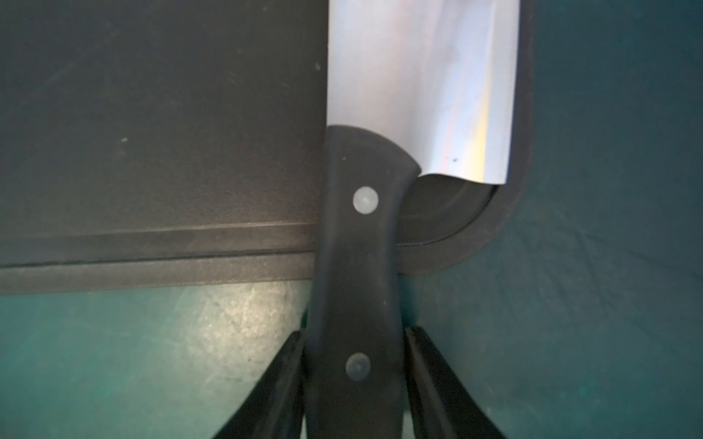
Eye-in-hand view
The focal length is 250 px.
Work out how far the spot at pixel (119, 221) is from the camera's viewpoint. 9.4 cm.
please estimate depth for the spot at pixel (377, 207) 8.3 cm.
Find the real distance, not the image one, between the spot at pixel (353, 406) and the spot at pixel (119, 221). 10.5 cm.
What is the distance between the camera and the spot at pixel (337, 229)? 8.1 cm.
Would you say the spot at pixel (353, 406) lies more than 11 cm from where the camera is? No.
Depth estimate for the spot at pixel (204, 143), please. 9.3 cm.
